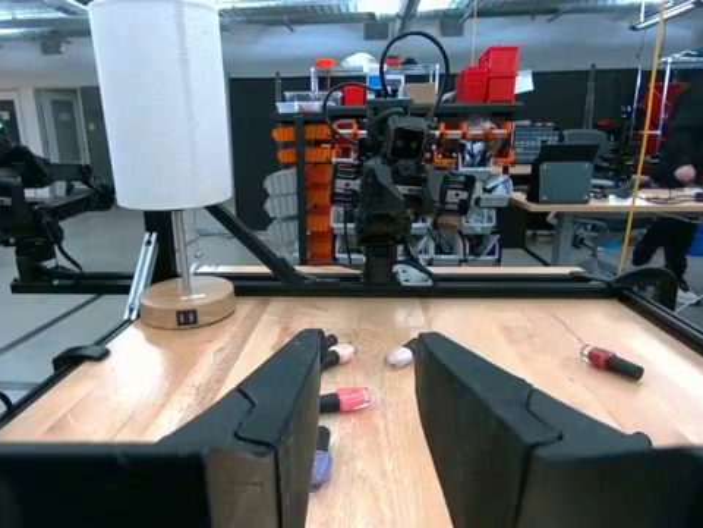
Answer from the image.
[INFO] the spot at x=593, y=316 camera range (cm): 69.2
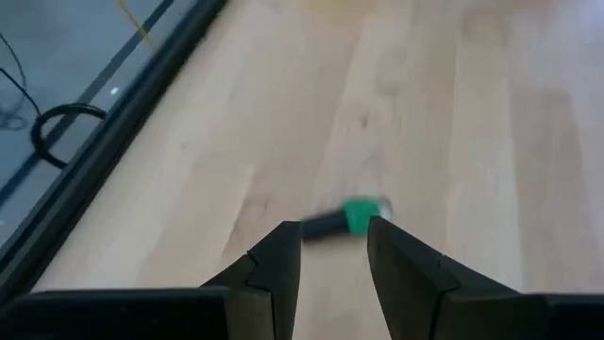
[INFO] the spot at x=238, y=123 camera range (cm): 25.9
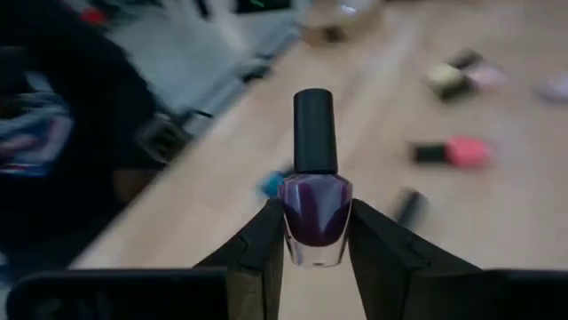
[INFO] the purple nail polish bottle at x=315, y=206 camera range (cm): 9.1
